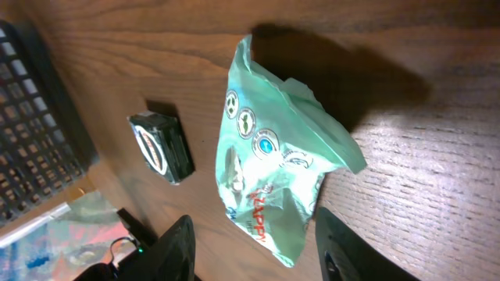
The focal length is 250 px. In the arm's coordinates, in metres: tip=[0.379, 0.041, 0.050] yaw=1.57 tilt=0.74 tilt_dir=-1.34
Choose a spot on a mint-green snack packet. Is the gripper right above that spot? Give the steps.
Mint-green snack packet: at (285, 144)
Where the gripper would land: (302, 181)
Offset right in the picture: about -0.006 m
Offset up in the picture: about 0.023 m
Picture right, in the arm's axes = (cos(yaw), sin(yaw)) = (cos(1.57), sin(1.57)) = (0.001, 1.000)
Picture up, in the arm's axes = (-sin(yaw), cos(yaw)) = (-1.000, 0.001)
Move = offset right * picture right + offset up * picture up = -0.006 * (0.001, 1.000) + 0.023 * (-1.000, 0.001) = (-0.023, -0.006) m
Target = tip + move = (0.379, 0.041) + (-0.023, -0.006) = (0.356, 0.035) m
Distance to move = sqrt((-0.023)^2 + (-0.006)^2) = 0.024 m
Lined up (within 0.02 m)? 0.024 >= 0.02, so no
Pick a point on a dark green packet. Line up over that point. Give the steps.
Dark green packet: at (157, 129)
Where the gripper would land: (302, 181)
Offset right in the picture: about -0.148 m
Offset up in the picture: about -0.034 m (measured in the arm's xy plane; from this camera angle, the point appears above the landing spot)
Picture right, in the arm's axes = (cos(yaw), sin(yaw)) = (cos(1.57), sin(1.57)) = (0.001, 1.000)
Picture up, in the arm's axes = (-sin(yaw), cos(yaw)) = (-1.000, 0.001)
Move = offset right * picture right + offset up * picture up = -0.148 * (0.001, 1.000) + (-0.034) * (-1.000, 0.001) = (0.034, -0.148) m
Target = tip + move = (0.379, 0.041) + (0.034, -0.148) = (0.413, -0.107) m
Distance to move = sqrt(0.034^2 + (-0.148)^2) = 0.152 m
Lined up already (within 0.02 m)? 0.152 >= 0.02, so no
